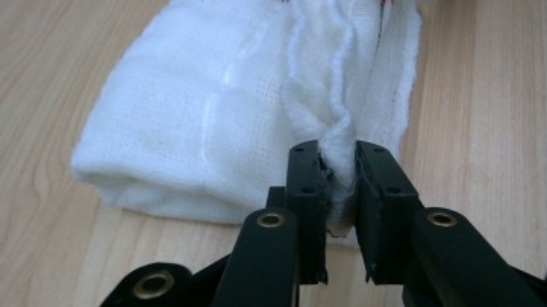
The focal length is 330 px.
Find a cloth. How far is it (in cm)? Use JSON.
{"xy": [250, 76], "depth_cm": 11.6}
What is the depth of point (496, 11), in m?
0.172
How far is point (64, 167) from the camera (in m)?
0.163
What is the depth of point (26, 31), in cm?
20.8
